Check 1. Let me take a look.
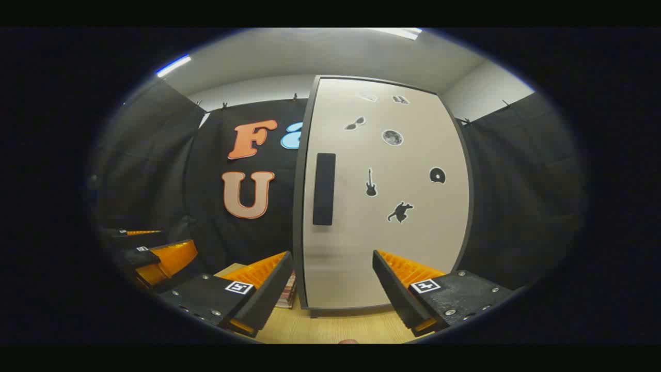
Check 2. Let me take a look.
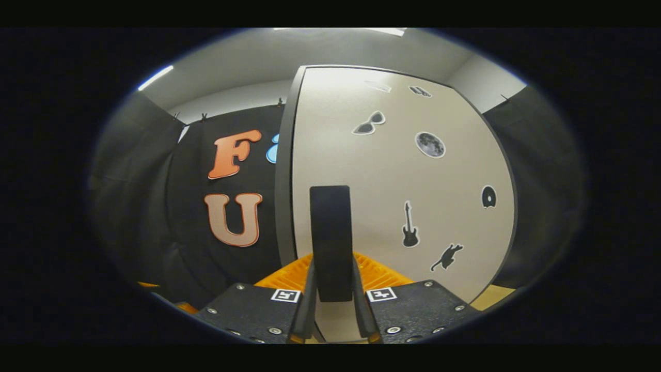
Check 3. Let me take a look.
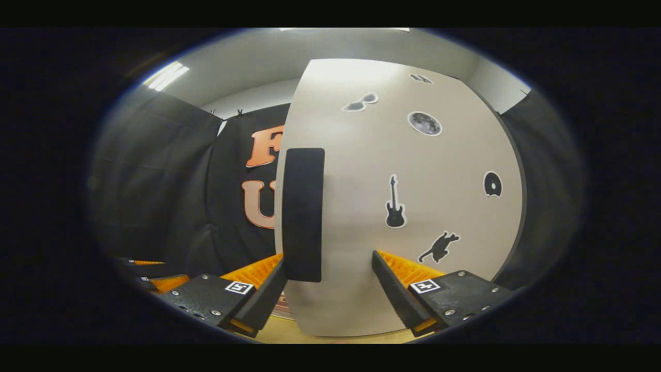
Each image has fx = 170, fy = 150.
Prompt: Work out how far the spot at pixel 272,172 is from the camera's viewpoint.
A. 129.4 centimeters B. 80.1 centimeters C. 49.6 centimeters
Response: B.

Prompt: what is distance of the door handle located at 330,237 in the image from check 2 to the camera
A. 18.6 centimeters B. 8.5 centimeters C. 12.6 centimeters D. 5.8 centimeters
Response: C.

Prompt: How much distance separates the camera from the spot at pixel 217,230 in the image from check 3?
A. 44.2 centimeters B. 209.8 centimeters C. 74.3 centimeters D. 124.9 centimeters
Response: C.

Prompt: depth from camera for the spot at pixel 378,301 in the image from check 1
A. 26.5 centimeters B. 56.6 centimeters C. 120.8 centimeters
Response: A.

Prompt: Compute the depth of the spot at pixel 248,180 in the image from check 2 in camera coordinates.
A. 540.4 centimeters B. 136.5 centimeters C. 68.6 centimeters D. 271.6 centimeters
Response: C.

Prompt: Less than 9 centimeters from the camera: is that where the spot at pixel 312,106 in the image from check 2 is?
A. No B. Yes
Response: A.

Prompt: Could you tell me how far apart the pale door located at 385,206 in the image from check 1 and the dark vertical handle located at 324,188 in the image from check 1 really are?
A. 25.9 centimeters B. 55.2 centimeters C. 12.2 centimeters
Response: C.

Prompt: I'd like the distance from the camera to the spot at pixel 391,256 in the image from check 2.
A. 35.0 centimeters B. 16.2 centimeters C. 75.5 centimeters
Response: B.

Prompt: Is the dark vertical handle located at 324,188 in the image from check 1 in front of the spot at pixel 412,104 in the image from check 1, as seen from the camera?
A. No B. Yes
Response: B.

